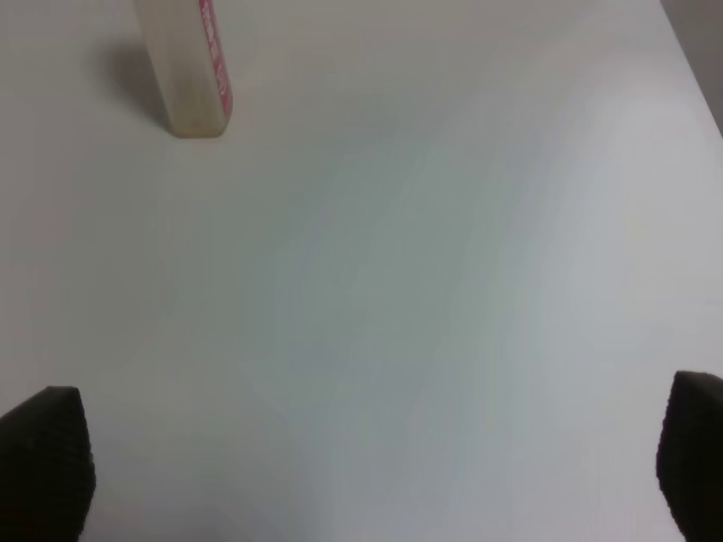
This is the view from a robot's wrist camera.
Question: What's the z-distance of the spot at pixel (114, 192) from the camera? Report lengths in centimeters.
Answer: 46.2 cm.

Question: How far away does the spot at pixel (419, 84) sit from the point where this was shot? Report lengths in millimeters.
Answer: 535 mm.

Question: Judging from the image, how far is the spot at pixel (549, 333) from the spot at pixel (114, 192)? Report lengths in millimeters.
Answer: 296 mm.

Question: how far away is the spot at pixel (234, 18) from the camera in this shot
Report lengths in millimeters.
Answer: 592 mm.

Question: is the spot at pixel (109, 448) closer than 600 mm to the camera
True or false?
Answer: True.

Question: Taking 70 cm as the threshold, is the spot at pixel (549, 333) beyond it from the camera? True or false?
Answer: False.

